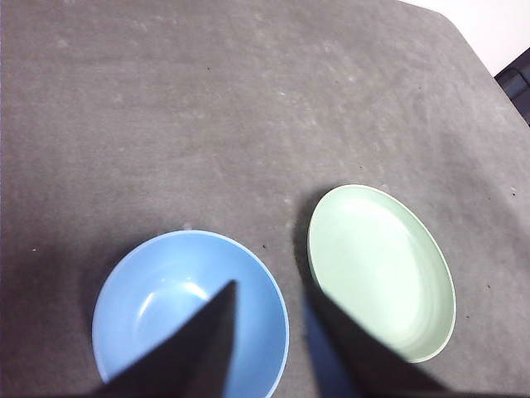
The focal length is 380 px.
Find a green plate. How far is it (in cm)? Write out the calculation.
Pixel: (376, 260)
Opposite edges: (318, 204), (451, 332)
Span in pixels = sqrt((451 - 318)**2 + (332 - 204)**2) = 185 px
Real span ~ 19.6 cm
Depth = focal length * real span / span in pixels = 380 * 19.6 / 185 = 40.3 cm
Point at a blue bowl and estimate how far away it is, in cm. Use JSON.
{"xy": [171, 274], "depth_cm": 30.5}
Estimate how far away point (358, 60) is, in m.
0.664
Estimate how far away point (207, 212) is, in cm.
36.5
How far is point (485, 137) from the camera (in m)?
0.753
